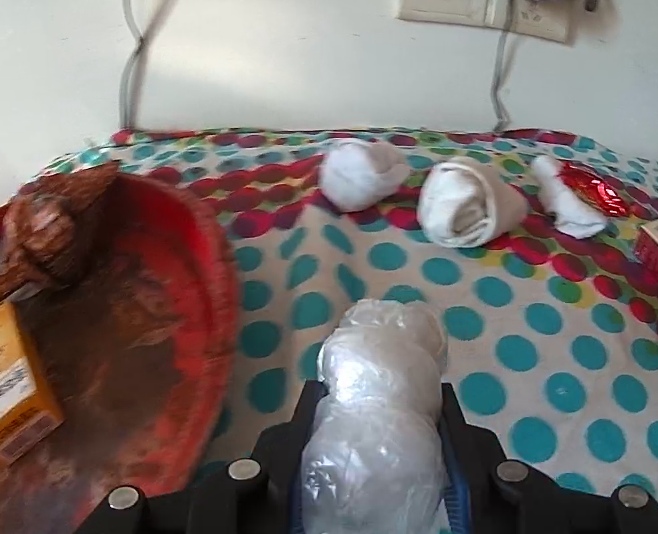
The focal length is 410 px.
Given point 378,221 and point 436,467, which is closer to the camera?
point 436,467

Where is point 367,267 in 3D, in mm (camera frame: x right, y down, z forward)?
(23, 1, 249)

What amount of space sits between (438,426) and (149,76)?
428 millimetres

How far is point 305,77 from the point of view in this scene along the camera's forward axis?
0.371 metres

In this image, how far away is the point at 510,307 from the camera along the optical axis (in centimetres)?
22.0

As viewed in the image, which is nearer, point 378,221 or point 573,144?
point 378,221

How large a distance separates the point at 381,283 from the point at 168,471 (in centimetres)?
15.8

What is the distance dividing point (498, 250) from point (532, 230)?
0.041m

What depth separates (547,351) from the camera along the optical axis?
0.637ft

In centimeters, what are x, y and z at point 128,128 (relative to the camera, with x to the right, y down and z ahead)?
(-23.3, -15.8, 40.9)

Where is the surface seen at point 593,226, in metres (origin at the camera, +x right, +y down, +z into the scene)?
(0.190, -0.031, 0.250)

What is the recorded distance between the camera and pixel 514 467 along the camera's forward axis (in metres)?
0.070

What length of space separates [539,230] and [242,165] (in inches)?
10.02

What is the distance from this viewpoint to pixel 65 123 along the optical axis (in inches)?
15.83

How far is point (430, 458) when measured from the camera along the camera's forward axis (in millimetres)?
82

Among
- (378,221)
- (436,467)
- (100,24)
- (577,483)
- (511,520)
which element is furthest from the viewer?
(100,24)

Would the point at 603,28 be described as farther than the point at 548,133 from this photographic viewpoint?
No

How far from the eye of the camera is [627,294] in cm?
22.0

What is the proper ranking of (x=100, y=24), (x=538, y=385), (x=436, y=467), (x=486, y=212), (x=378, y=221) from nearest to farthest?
(x=436, y=467) → (x=538, y=385) → (x=486, y=212) → (x=378, y=221) → (x=100, y=24)

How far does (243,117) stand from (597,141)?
15.66 inches

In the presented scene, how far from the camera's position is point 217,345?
163mm

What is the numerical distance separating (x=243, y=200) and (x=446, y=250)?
0.517ft

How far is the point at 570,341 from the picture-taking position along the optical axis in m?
0.198
